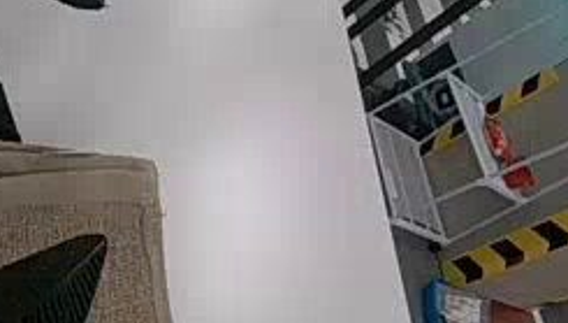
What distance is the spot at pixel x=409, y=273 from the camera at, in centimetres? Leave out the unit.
205.4
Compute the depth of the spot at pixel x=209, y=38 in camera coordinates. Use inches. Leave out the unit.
18.8
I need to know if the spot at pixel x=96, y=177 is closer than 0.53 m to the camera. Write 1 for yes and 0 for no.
1
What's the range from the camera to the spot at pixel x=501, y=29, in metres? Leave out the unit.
2.390
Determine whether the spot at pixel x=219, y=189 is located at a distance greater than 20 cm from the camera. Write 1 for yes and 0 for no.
1
